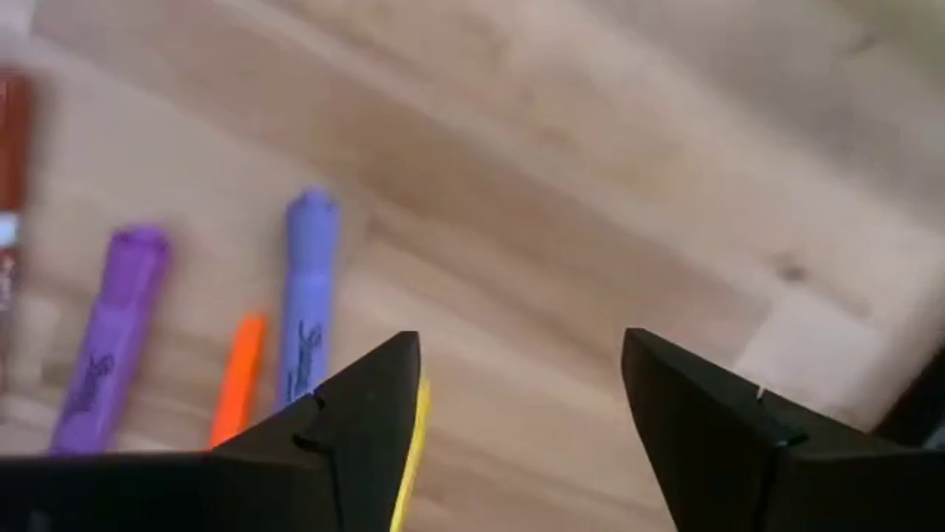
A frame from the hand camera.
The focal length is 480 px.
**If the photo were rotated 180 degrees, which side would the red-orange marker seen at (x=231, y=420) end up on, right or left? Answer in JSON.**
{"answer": "right"}

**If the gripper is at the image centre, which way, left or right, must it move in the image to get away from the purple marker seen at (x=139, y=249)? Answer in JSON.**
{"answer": "right"}

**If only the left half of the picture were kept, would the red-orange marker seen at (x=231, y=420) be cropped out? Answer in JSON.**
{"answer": "no"}

